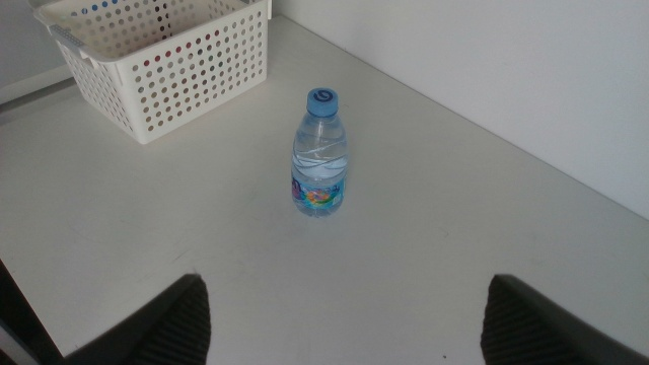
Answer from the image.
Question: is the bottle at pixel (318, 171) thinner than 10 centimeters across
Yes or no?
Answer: Yes

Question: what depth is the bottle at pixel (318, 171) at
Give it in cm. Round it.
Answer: About 48 centimeters from the camera.

